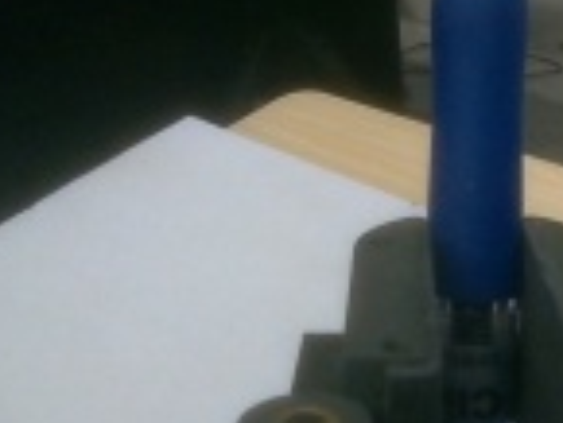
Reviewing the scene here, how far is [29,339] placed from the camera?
1.387 feet

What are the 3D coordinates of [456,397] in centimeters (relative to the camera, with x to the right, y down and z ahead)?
(1.8, 1.9, 8.5)

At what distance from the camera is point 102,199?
51.5cm

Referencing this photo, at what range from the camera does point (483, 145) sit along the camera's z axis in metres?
0.081

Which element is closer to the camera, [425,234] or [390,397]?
[390,397]

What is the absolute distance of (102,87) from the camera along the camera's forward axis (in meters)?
1.096

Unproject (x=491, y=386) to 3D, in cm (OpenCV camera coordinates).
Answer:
(2.2, 1.8, 8.5)

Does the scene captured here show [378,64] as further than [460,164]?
Yes

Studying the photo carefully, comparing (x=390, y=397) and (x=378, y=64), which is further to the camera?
(x=378, y=64)

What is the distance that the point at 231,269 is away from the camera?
1.436 feet

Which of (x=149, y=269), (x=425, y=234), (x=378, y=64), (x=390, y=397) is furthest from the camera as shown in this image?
(x=378, y=64)

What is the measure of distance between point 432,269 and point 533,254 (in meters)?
0.010

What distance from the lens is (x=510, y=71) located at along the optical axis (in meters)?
0.081

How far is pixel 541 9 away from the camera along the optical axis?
2.235 meters

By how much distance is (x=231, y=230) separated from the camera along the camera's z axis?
465 millimetres

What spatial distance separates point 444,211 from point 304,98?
544mm

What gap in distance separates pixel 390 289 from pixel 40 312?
1.251 ft

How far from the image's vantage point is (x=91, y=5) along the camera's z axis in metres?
1.054

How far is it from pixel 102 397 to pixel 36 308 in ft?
0.275

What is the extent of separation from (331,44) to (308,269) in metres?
0.991

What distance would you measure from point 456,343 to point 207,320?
0.329 metres

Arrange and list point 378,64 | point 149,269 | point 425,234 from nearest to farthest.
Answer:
1. point 425,234
2. point 149,269
3. point 378,64

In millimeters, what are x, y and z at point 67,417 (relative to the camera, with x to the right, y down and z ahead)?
(-90, 88, 375)
